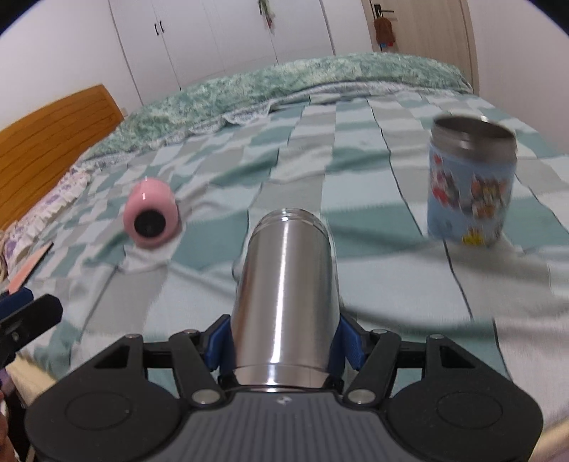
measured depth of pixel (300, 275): 12 cm
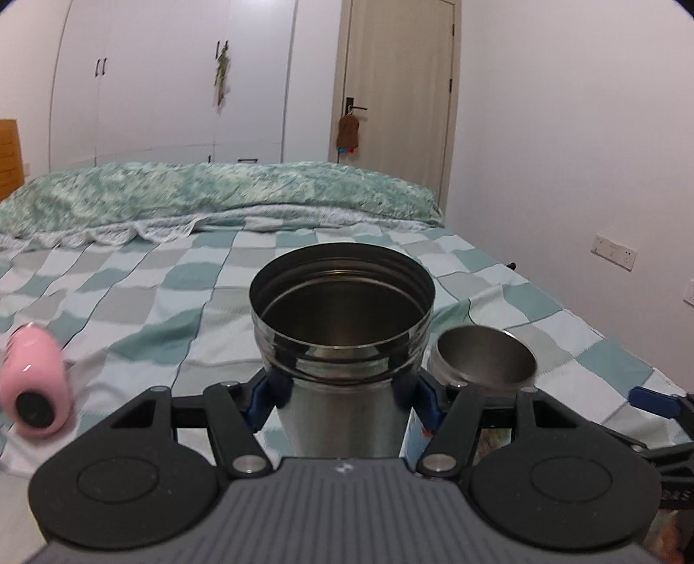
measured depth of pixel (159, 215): 78 cm
